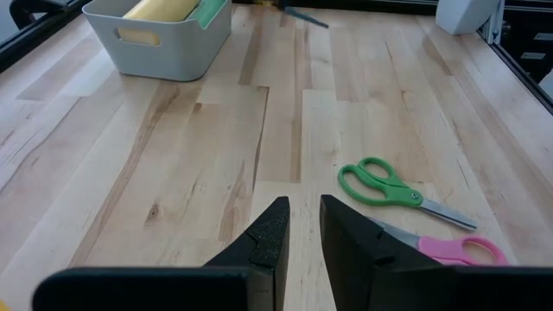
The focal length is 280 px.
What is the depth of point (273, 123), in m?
0.325
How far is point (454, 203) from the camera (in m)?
0.260
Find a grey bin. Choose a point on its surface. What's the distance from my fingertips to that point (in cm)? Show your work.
Where the fingertips would meet: pixel (304, 207), depth ≈ 11.0 cm
Grey bin: pixel (177, 60), depth ≈ 34.4 cm
Ahead = object depth - fingertip depth = 34.4 - 11.0 = 23.4 cm
Right of the fingertips ≈ -13.5 cm
Down from the fingertips ≈ -13.9 cm
Distance = √(ahead² + right² + down²) = √(23.4² + (-13.5)² + (-13.9)²) = 30.4 cm
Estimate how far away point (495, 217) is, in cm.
25.1
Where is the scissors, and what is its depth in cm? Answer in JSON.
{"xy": [402, 195], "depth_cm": 25.7}
